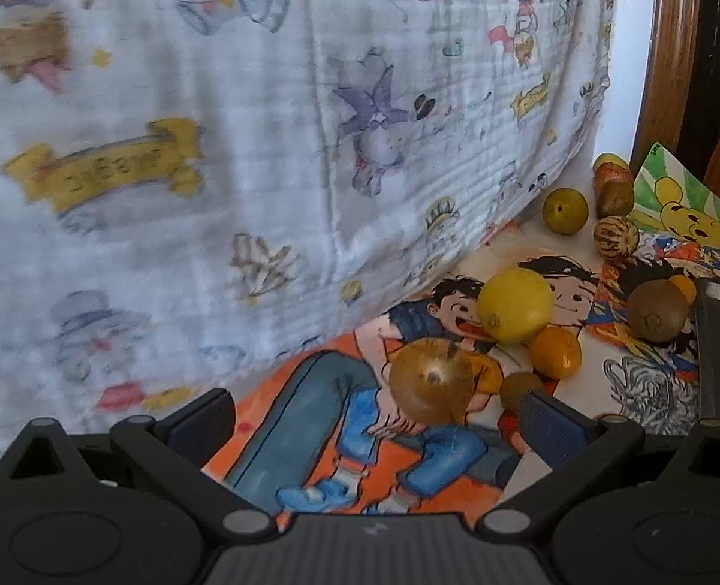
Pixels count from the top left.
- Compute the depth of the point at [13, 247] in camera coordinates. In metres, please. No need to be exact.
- ~0.11 m
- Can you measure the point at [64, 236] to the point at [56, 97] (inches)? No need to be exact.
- ~2 in
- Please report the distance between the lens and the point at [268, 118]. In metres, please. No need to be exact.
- ~0.17 m
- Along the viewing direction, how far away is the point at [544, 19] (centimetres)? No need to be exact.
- ~28 cm
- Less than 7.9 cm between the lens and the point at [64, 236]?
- No
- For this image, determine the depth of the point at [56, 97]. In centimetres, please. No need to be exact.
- ~11 cm
